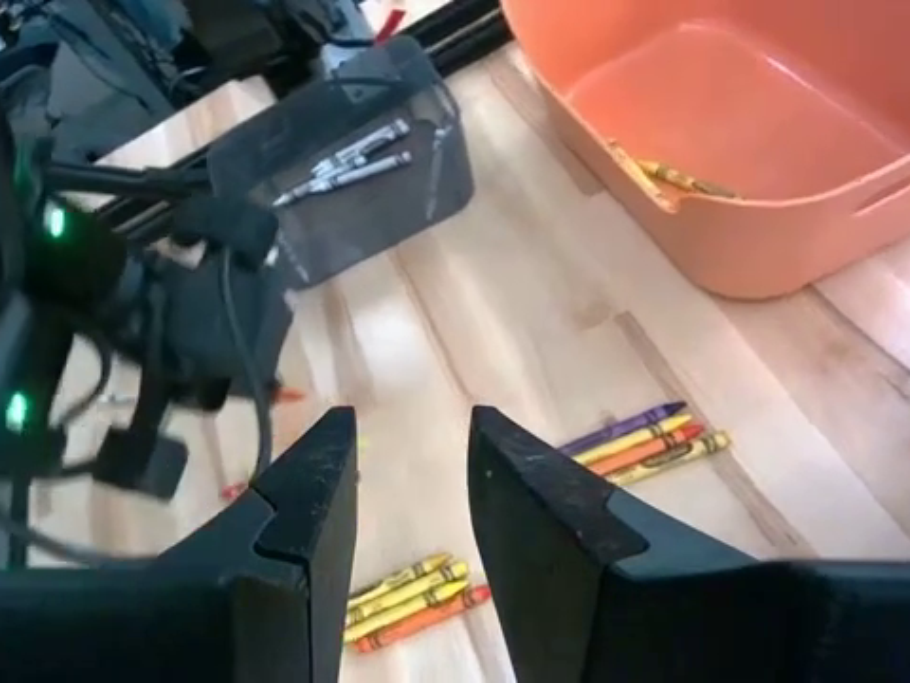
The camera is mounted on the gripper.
- Is the purple crayon at (x=600, y=437) to the gripper's left or to its right?
a) left
b) right
- b
- fingertips—the orange-red crayon at (x=366, y=644) distance?
a) 115cm
b) 58cm
c) 225cm
d) 30cm
- d
- Project the fingertip-to-purple crayon at (x=600, y=437) vector onto the approach axis: how long is it?
a) 11cm
b) 46cm
c) 23cm
- c
